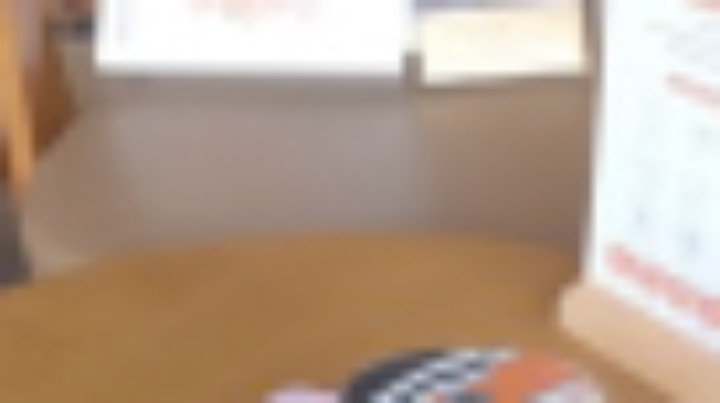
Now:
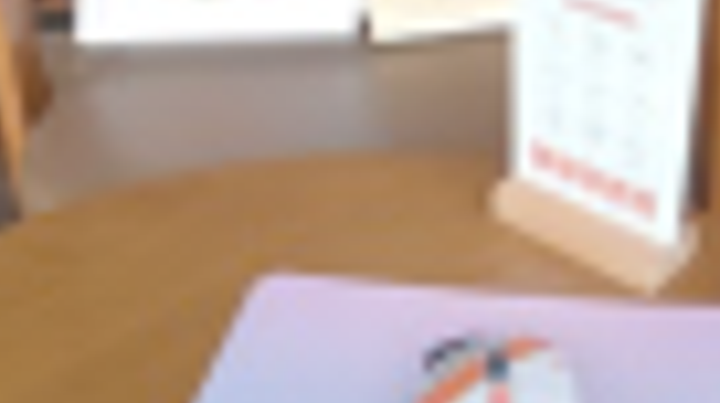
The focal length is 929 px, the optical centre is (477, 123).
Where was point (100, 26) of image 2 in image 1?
[123, 47]
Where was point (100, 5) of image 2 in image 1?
[124, 24]
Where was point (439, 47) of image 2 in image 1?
[495, 92]
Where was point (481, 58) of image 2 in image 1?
[542, 107]
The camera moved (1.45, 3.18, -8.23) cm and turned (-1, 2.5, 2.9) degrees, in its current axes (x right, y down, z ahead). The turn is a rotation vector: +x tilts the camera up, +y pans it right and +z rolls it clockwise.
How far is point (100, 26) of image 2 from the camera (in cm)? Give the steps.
Match in image 1: (123, 47)
Lens distortion: too large to triangulate
Depth ≈ 87.2 cm
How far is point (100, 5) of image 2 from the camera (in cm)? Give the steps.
Match in image 1: (124, 24)
Lens distortion: too large to triangulate
Depth ≈ 87.4 cm
